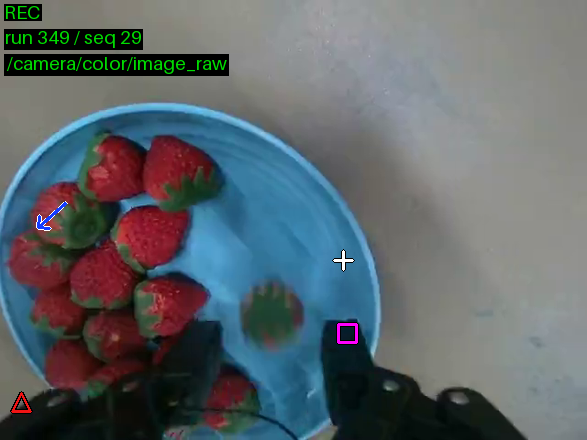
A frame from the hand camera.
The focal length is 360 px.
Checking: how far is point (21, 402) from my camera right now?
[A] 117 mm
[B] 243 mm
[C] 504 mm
[B]
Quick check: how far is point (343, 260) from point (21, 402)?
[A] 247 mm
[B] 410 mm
[A]
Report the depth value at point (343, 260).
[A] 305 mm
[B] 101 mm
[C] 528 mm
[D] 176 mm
[D]
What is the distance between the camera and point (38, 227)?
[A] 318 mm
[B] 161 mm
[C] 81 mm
[B]
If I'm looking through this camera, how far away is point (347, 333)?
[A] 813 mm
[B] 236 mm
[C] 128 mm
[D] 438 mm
[C]
